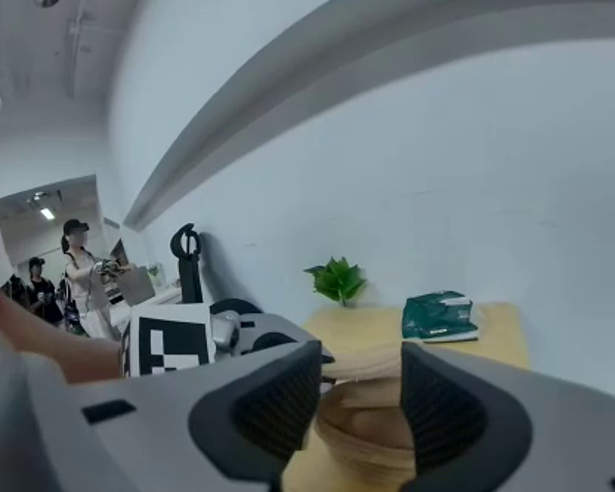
distance camera the spot at 494,237
Give it in inches. Answer: approx. 15.4 in
Going by depth from the camera, is the spot at 562,241 the nearer one relative to the spot at 210,359? Answer: no
Find the depth of the spot at 215,254. Give it in inches. Answer: approx. 48.5 in
